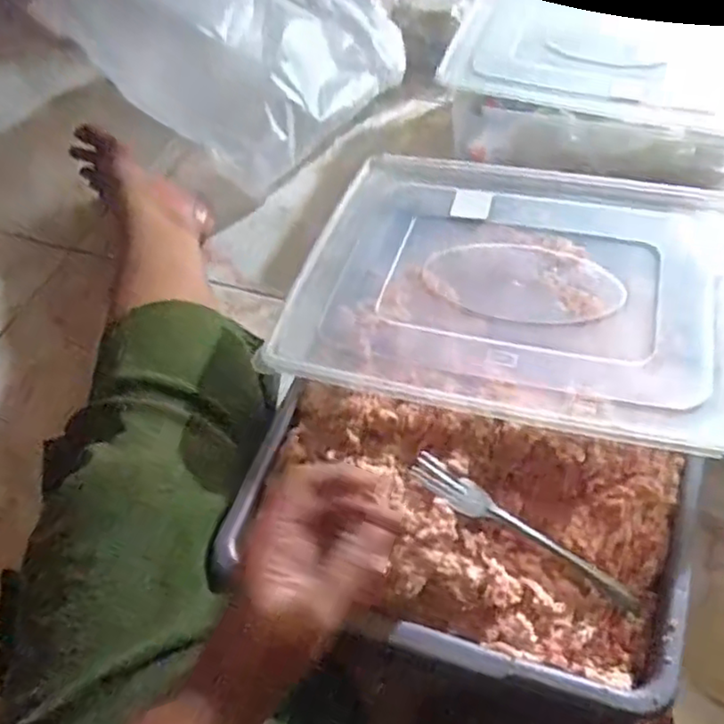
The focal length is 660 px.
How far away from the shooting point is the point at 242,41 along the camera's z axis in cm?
79.8

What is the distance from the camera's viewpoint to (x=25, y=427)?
2.207 ft

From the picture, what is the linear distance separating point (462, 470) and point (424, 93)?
2.141 ft

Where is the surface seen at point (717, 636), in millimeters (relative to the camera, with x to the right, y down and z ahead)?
(280, 216, 501)

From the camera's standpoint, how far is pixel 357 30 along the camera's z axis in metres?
0.881

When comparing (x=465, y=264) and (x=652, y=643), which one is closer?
(x=652, y=643)

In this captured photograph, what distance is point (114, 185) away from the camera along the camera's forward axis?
80.8cm

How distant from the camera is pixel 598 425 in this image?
0.446 meters

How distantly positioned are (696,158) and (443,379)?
1.385 ft

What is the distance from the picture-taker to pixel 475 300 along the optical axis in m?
0.540

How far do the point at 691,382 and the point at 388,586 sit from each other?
0.839 ft

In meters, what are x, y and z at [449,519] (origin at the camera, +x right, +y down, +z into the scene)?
(0.057, 0.102, 0.426)

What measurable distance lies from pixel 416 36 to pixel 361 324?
53.5 centimetres

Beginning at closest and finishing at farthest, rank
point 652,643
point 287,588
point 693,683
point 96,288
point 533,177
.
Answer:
point 287,588 → point 652,643 → point 693,683 → point 533,177 → point 96,288

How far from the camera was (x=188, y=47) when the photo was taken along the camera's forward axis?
0.792m

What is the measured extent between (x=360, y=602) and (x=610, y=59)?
0.686 meters

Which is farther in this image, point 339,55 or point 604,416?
point 339,55

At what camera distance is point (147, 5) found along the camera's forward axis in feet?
2.579

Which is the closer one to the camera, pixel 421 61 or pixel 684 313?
pixel 684 313

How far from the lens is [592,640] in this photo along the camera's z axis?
408mm

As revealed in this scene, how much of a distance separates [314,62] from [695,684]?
0.767m

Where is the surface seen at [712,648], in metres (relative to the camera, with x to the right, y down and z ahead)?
(0.276, 0.225, 0.500)

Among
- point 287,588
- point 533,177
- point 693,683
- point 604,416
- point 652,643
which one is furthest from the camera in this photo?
point 533,177
